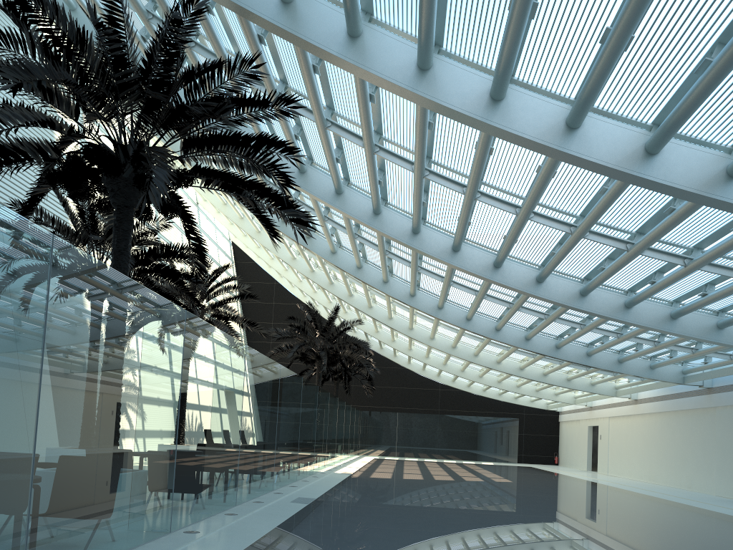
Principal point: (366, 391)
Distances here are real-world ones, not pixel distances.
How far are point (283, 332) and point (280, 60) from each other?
16.3 metres

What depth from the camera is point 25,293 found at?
172 inches

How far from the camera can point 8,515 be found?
4289 millimetres

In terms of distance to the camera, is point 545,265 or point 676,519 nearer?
point 676,519

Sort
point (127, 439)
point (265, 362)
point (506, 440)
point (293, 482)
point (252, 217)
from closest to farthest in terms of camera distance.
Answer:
point (127, 439) → point (265, 362) → point (293, 482) → point (252, 217) → point (506, 440)

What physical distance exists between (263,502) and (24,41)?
732 cm

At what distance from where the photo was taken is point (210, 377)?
28.0ft

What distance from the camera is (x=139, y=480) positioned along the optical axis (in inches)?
252

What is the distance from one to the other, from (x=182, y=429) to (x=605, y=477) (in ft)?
73.2

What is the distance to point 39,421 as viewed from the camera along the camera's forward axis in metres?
4.59

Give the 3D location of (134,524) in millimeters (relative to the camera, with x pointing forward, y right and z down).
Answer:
(6307, -2347, 1347)

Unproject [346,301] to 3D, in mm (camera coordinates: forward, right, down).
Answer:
(25921, -847, -3739)

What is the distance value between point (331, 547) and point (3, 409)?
3.99 meters

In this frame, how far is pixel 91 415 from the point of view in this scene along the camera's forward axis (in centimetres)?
536

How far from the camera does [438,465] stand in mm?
30492

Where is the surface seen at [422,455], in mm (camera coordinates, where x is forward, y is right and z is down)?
(36537, 3290, 3740)

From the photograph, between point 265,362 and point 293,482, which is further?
point 293,482

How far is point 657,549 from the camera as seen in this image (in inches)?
324

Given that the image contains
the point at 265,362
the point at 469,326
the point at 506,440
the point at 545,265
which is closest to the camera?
the point at 265,362

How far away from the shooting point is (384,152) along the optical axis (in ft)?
35.2

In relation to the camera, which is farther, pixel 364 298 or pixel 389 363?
pixel 389 363

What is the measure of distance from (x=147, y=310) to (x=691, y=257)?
338 inches

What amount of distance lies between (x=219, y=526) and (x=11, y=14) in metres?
6.80
